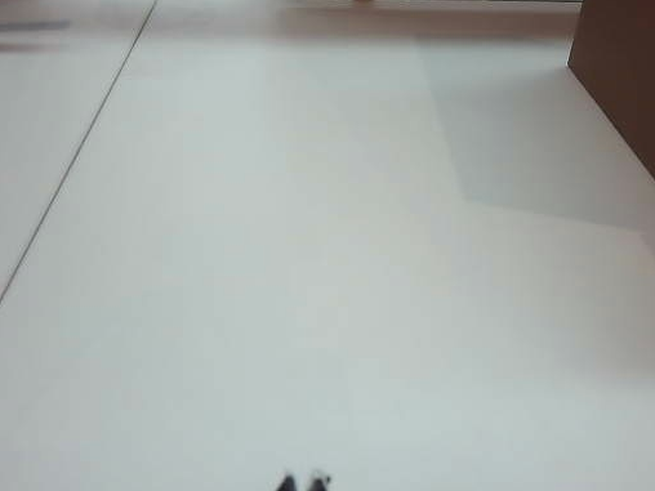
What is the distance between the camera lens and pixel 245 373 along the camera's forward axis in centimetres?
24.6

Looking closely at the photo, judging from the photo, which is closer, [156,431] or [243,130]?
[156,431]

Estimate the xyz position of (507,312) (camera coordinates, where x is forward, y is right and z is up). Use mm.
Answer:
(273, 86, -32)

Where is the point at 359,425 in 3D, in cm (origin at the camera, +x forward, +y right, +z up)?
(22.6, 1.2, -7.1)

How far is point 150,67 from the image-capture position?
0.478 m

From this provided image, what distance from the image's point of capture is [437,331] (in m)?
0.264

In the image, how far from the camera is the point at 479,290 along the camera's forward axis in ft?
0.936

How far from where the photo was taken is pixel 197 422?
228 millimetres

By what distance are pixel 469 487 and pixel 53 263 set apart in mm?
222

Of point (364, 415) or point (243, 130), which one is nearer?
point (364, 415)

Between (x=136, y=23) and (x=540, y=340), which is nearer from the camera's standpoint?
(x=540, y=340)

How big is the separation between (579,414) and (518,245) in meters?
0.107

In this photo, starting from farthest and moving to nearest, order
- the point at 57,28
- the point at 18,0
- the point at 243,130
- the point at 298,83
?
1. the point at 18,0
2. the point at 57,28
3. the point at 298,83
4. the point at 243,130

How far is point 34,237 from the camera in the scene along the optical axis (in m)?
0.314

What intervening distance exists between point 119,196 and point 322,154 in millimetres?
126

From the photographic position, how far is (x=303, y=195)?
0.346 m

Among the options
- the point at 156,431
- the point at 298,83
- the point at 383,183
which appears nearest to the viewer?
the point at 156,431

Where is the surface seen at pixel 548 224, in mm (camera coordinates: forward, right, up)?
(326, 125, 12)

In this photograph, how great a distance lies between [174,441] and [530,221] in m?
0.222

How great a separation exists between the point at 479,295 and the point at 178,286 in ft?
0.478

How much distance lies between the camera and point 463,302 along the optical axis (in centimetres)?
27.9

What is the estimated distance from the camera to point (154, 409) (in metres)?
0.233

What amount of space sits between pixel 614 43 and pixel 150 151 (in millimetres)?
327
